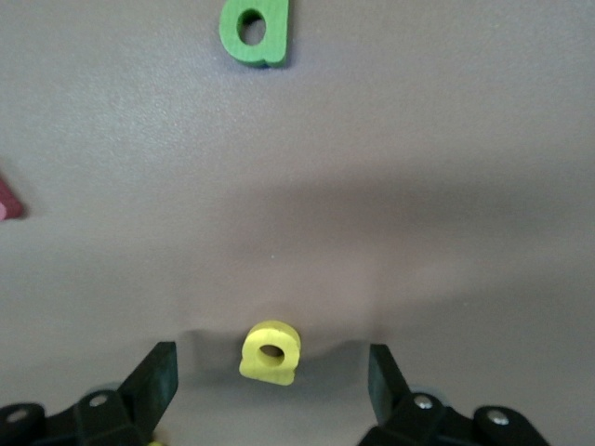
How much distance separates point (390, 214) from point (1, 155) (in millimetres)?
163

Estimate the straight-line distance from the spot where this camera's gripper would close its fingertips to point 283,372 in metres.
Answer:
0.012

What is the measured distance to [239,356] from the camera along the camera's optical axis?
16.1 centimetres

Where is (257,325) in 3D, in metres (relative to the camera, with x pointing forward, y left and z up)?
(0.156, 0.018, -0.044)

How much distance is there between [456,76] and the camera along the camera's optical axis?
5.29 inches

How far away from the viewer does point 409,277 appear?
150mm

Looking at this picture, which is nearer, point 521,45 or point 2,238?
point 521,45

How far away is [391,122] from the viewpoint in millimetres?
138

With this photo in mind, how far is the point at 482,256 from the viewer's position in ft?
0.482

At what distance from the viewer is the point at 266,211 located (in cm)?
14.7

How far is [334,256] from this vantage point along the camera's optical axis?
15.0 cm

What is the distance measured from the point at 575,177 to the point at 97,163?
19.1 centimetres

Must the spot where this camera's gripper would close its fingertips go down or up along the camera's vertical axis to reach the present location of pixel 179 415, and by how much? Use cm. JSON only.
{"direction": "down", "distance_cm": 3.1}

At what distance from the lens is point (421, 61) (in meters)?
0.134

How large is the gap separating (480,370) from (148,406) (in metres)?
0.136

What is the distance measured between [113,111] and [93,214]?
4.3 cm

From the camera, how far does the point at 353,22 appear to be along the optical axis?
0.132m

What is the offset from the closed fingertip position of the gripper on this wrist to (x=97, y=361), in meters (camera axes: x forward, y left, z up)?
(0.001, 0.083, -0.004)

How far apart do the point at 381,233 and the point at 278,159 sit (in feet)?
0.169

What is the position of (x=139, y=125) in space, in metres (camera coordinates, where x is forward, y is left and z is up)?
(0.143, 0.064, 0.039)

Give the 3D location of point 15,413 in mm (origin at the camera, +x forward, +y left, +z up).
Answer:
(100, 79, -53)

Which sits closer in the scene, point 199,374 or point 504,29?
point 504,29

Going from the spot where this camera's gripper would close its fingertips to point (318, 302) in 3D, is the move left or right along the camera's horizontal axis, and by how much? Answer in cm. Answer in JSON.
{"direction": "right", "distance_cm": 1.9}

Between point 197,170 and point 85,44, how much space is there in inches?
2.52
